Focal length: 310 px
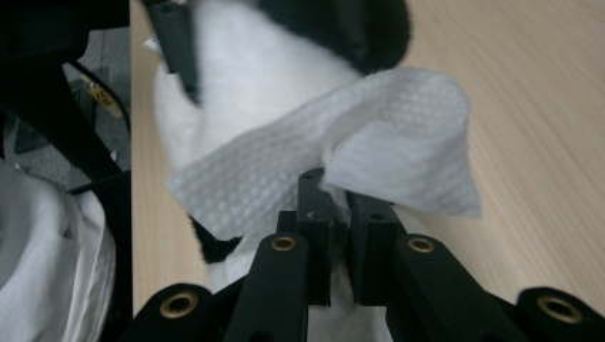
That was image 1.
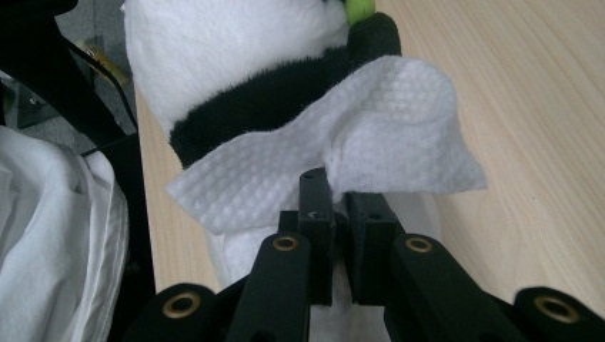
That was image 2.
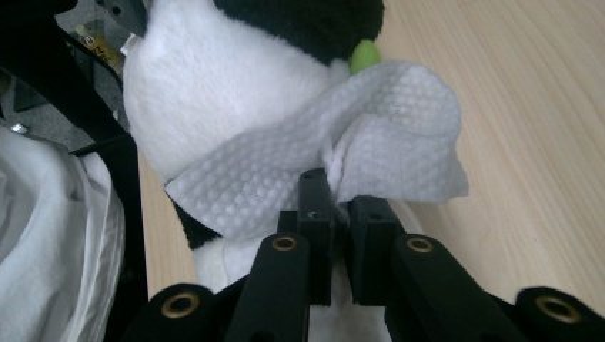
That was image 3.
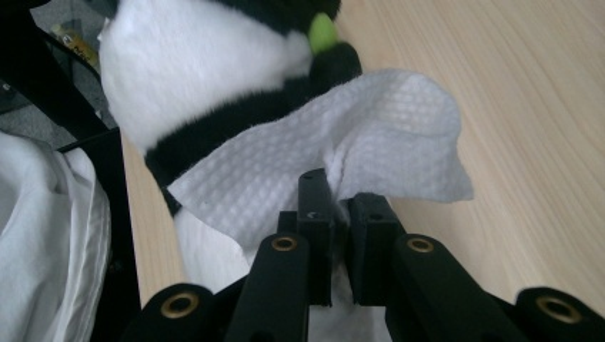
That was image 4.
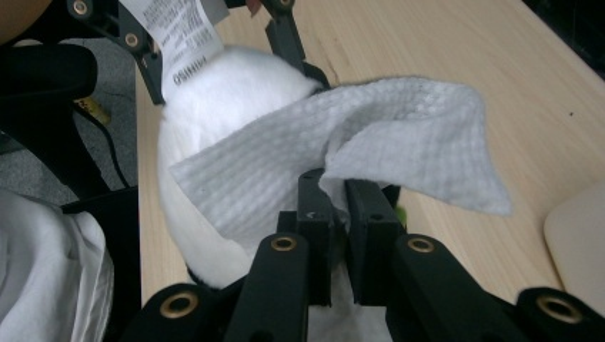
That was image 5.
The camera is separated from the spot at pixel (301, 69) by 15.7 cm.
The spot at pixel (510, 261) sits 29.8 cm from the camera.
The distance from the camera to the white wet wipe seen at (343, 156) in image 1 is 9.4 cm.
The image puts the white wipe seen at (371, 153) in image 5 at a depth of 10.1 cm.
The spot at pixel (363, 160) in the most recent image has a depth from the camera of 10.1 cm.
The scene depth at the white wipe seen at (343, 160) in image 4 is 9.9 cm.
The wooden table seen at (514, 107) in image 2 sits 24.1 cm from the camera.
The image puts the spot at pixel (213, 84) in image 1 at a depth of 12.5 cm.
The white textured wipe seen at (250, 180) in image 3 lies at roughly 9.9 cm from the camera.
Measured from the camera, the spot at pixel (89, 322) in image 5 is 32.5 cm away.
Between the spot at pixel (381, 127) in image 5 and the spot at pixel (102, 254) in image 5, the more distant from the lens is the spot at pixel (102, 254) in image 5.
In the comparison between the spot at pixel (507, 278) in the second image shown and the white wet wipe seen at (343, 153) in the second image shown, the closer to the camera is the white wet wipe seen at (343, 153) in the second image shown.
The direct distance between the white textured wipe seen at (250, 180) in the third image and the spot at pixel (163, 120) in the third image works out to 5.2 cm.
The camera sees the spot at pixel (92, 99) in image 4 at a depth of 113.2 cm.
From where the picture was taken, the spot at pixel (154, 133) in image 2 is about 27.9 cm away.
